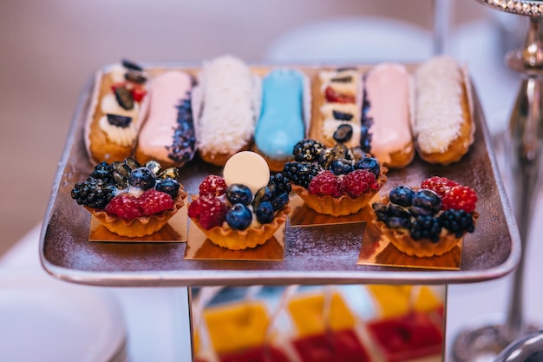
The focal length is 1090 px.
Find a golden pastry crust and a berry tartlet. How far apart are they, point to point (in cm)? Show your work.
Golden pastry crust: at (417, 245), depth: about 64.1 cm
Berry tartlet: at (131, 196), depth: about 67.8 cm
Offset in the image plane: about 17.5 cm
Depth offset = 67.8 - 64.1 = 3.7 cm
Total distance = sqrt(offset in the image plane^2 + depth offset^2) = sqrt(17.5^2 + 3.7^2) = 17.9 cm
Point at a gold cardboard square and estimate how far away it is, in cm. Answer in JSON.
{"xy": [224, 253], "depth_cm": 65.7}
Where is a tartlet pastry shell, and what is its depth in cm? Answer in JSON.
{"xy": [245, 234], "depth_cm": 65.0}
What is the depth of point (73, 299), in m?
0.836
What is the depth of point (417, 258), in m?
0.650
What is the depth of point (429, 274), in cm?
62.6
